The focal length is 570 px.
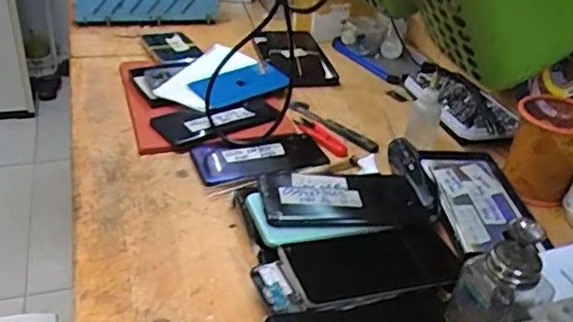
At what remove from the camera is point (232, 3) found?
0.931 m

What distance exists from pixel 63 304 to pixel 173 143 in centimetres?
80.9

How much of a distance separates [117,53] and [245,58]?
195 millimetres

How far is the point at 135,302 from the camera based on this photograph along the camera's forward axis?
1.524ft

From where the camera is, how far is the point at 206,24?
91.7 centimetres

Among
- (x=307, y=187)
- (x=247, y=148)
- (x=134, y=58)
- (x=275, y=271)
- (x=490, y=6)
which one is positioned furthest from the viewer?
(x=134, y=58)

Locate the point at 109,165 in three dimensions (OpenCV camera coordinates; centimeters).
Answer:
(-18.7, 0.5, 60.3)

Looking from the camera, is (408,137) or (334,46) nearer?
(408,137)

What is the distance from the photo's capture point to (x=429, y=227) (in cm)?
54.5

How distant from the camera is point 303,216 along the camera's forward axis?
20.30 inches

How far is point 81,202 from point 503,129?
0.485 metres

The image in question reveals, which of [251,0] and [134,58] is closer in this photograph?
[134,58]

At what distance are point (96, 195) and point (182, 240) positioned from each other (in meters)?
0.104

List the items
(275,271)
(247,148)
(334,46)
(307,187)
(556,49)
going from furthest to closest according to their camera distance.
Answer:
(334,46)
(247,148)
(307,187)
(275,271)
(556,49)

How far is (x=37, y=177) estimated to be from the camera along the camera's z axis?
59.06 inches

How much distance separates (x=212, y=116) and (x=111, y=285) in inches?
10.31

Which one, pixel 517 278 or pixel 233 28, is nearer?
pixel 517 278

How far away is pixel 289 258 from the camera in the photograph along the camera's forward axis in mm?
489

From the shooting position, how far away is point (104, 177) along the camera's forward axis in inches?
23.10

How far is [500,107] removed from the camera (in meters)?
0.740

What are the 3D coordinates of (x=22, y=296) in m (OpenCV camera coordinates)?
(-0.608, 0.312, 1.305)

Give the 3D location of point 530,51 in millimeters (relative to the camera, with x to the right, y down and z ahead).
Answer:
(120, -54, 283)

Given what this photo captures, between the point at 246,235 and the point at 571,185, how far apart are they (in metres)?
0.338
